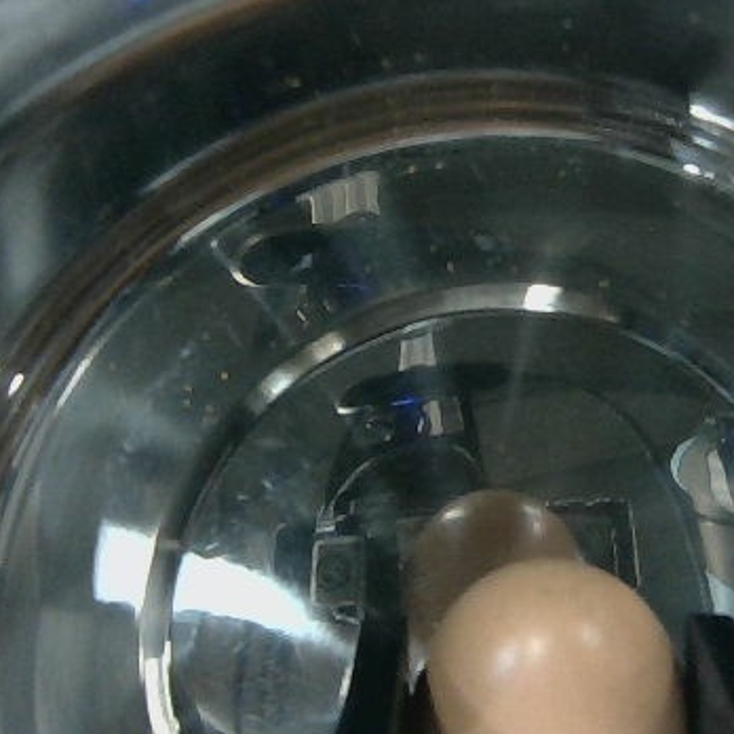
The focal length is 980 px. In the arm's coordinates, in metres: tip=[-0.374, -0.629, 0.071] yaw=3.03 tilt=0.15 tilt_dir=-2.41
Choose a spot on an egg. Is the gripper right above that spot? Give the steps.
Egg: at (555, 730)
Going straight down, the gripper lands at: (545, 674)
Error right in the picture ≈ -0.003 m
Error up in the picture ≈ 0.001 m
Picture right, in the arm's axes = (cos(yaw), sin(yaw)) = (cos(3.03), sin(3.03)) = (-0.994, 0.111)
Picture up, in the arm's axes = (-sin(yaw), cos(yaw)) = (-0.111, -0.994)
Move = error right × picture right + error up × picture up = -0.003 × (-0.994, 0.111) + 0.001 × (-0.111, -0.994) = (0.003, -0.001) m
New position = tip + move = (-0.374, -0.629) + (0.003, -0.001) = (-0.371, -0.630) m
Length of the move = √(0.003² + (-0.001)²) = 0.003 m
Lined up (within 0.02 m)? 0.003 < 0.02, so yes
